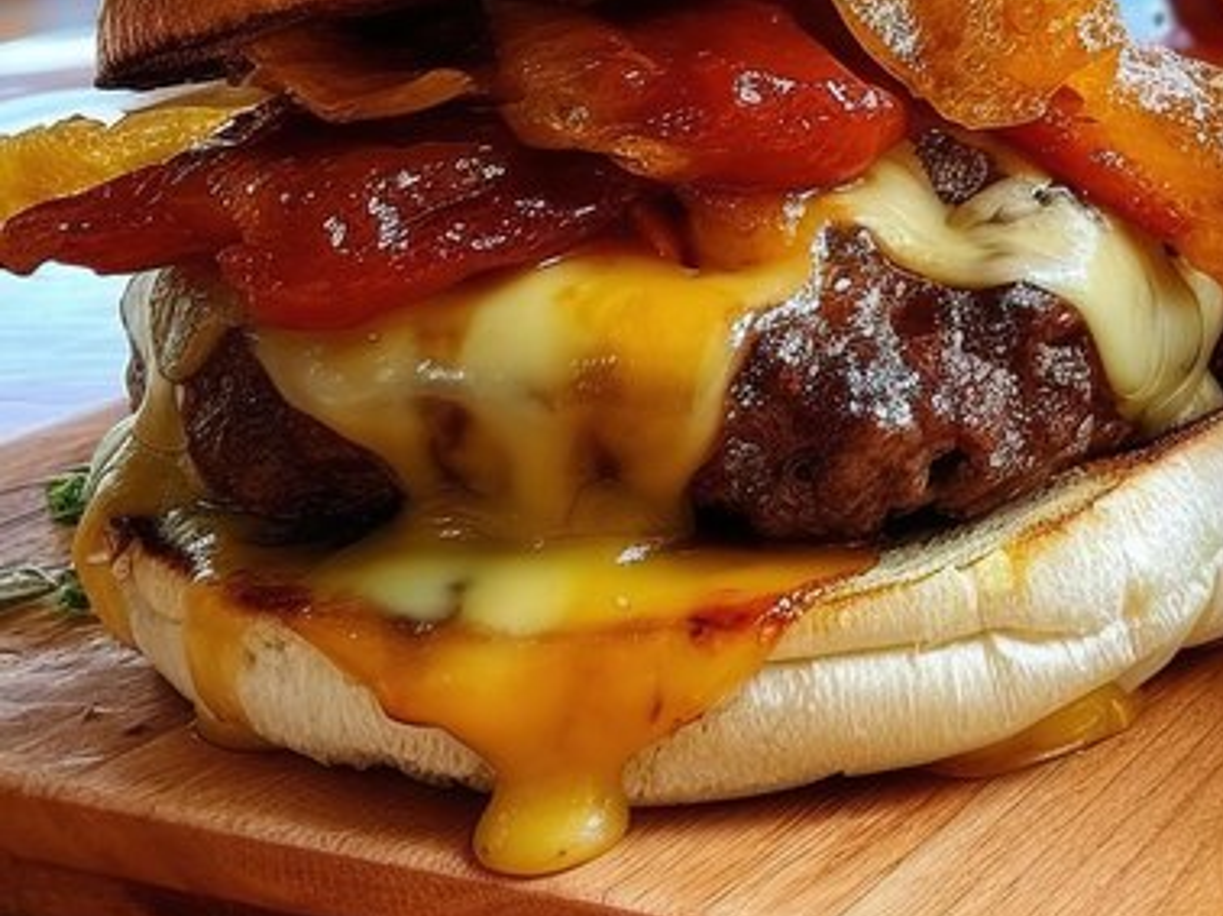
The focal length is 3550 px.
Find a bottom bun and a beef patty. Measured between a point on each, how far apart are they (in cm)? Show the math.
Bottom bun: pixel (881, 629), depth ≈ 33.9 cm
Beef patty: pixel (791, 409), depth ≈ 34.4 cm
Offset across the image ≈ 2.3 cm
Depth offset = 34.4 - 33.9 = 0.5 cm
Total distance = sqrt(offset across the image^2 + depth offset^2) = sqrt(2.3^2 + 0.5^2) = 2.4 cm
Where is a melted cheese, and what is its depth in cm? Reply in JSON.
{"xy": [593, 480], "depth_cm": 34.3}
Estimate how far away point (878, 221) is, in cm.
35.6
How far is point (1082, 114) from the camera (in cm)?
37.1
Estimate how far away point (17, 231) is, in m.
0.355
